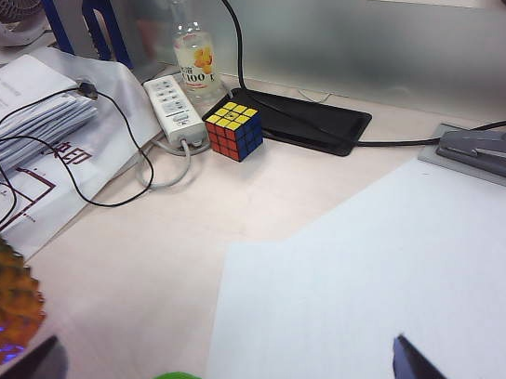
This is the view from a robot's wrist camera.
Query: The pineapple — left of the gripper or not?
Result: Yes.
